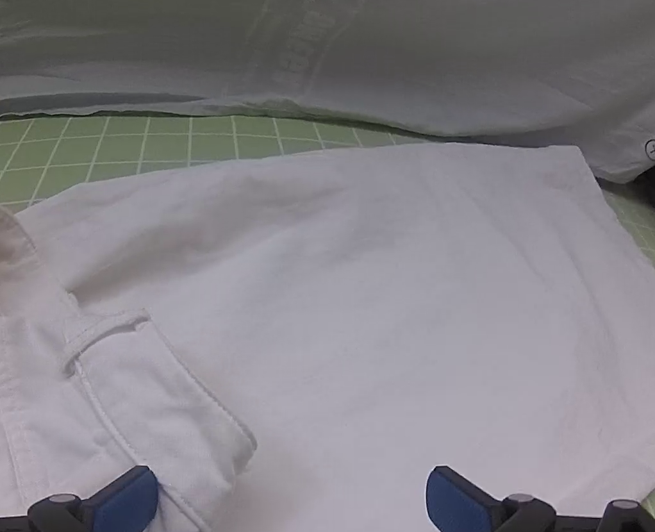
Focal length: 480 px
what is the distance from camera to the green grid mat at [177, 141] minus the distance to pixel [24, 207]
In inches, please.

3.6

closest to cam between the white shirt at [325, 304] and pixel [545, 132]?

white shirt at [325, 304]

Find the distance between the white shirt at [325, 304] and the green grid mat at [177, 141]. In inches, please.

8.2

From this vantage point, how far off is pixel [243, 401] in inches?

8.4

Please estimate how far pixel [327, 220] lies from pixel [277, 138]. In inches, please.

5.0

